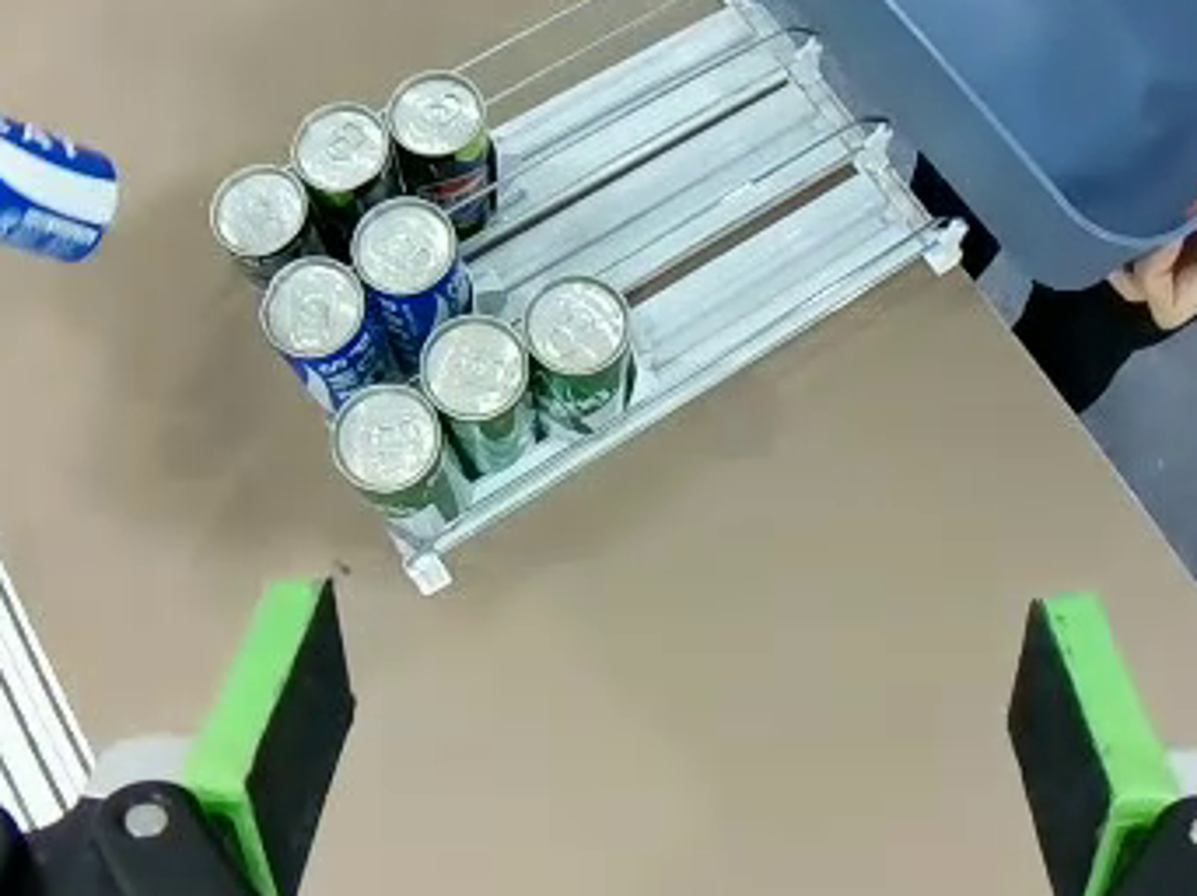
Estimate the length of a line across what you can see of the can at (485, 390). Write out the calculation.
Actual size ~ 4.7 cm
Opposite edges: (437, 414), (528, 369)
Size in pixels = sqrt((528 - 437)**2 + (414 - 369)**2) = 102 px
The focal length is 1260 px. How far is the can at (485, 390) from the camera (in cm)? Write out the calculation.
Depth = focal length * actual size / size in pixels = 1260 * 4.7 / 102 = 58.1 cm
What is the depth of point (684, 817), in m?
0.64
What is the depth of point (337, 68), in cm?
80.3
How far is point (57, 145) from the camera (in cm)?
49.0
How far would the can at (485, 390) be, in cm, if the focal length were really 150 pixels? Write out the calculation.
Depth = focal length * actual size / size in pixels = 150 * 4.7 / 102 = 6.9 cm
